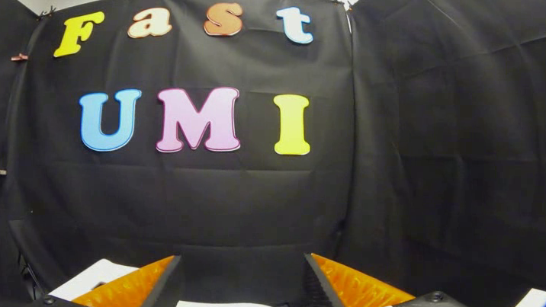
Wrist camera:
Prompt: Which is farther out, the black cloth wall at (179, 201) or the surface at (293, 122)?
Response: The surface at (293, 122)

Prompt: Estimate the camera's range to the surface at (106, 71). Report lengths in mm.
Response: 915 millimeters

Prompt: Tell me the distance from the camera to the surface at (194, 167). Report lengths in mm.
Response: 967 millimeters

